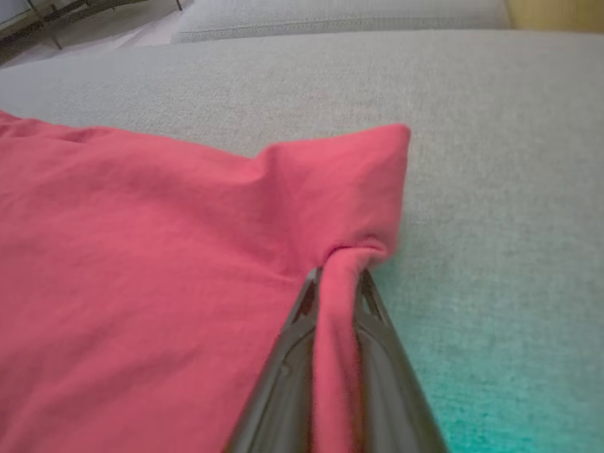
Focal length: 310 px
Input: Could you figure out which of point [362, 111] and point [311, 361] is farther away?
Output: Point [362, 111] is the more distant one.
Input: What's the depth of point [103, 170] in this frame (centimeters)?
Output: 12 centimeters, roughly.
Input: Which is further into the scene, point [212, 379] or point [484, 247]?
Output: It would be point [484, 247].
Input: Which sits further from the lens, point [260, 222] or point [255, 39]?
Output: Point [255, 39], it's more distant.
